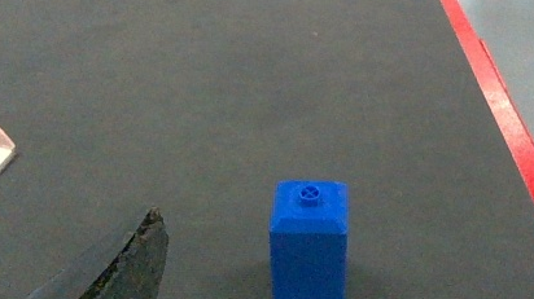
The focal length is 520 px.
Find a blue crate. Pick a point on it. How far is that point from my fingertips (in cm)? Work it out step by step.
Where the fingertips would meet: pixel (375, 231), depth ~ 10.1 cm
Blue crate: pixel (310, 214), depth ~ 30.5 cm
Ahead = object depth - fingertip depth = 30.5 - 10.1 = 20.4 cm
Right of the fingertips ~ -2.0 cm
Down from the fingertips ~ 3.6 cm
Total distance = sqrt(ahead**2 + right**2 + down**2) = sqrt(20.4**2 + (-2.0)**2 + 3.6**2) = 20.8 cm
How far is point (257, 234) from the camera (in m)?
0.39
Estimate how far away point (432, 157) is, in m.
0.49
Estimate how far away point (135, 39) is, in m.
0.71
